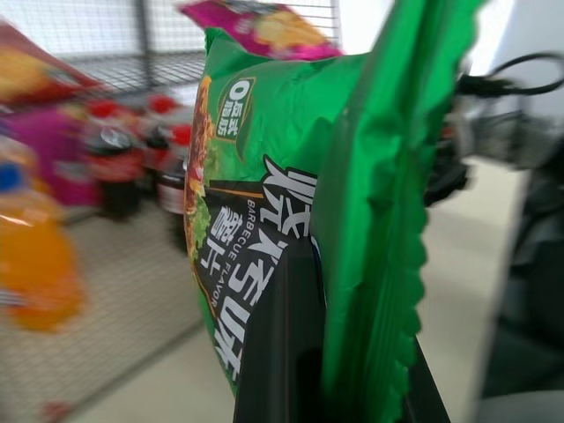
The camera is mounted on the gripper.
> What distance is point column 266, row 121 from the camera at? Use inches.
Roughly 4.5 inches.
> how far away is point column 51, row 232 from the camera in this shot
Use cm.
28.5 centimetres from the camera.
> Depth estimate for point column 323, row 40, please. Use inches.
I'd estimate 17.6 inches.
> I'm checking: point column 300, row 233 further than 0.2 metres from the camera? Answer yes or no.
no
